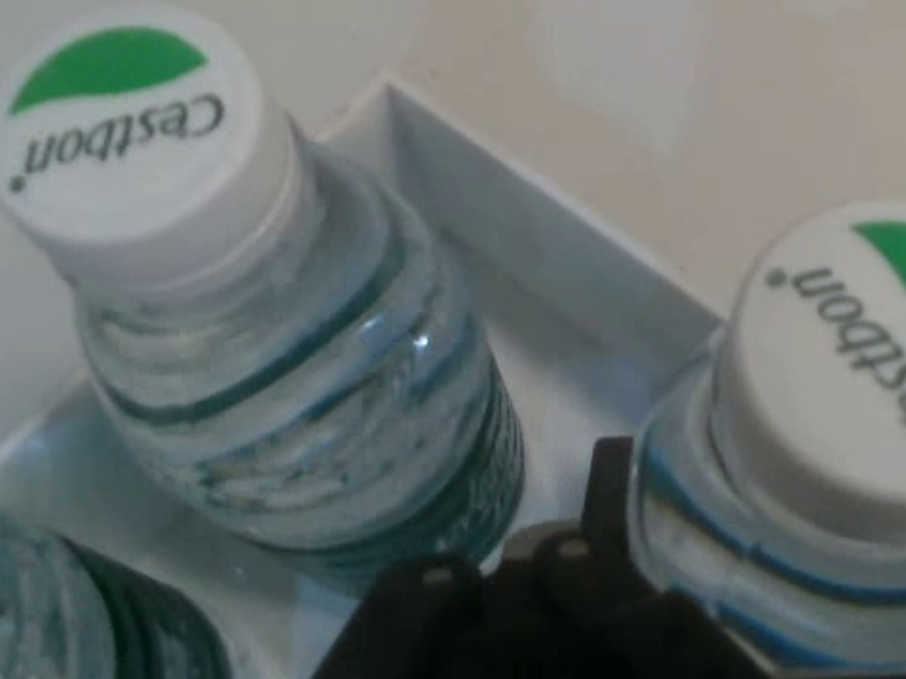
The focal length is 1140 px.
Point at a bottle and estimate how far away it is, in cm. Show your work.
Pixel: (294, 367)
Endpoints: (94, 383), (418, 218)
Span in the image = sqrt((418 - 94)^2 + (383 - 218)^2) = 364 px
True span: about 5.5 cm
Distance = focal length * true span / span in the image = 1140 * 5.5 / 364 = 17.2 cm
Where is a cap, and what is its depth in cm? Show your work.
Pixel: (142, 156)
Endpoints: (48, 40), (239, 269)
Span in the image = sqrt((239 - 48)^2 + (269 - 40)^2) = 298 px
True span: about 3.4 cm
Distance = focal length * true span / span in the image = 1140 * 3.4 / 298 = 13.0 cm
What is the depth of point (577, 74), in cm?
36.4
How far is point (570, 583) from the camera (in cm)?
12.6
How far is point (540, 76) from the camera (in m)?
0.36
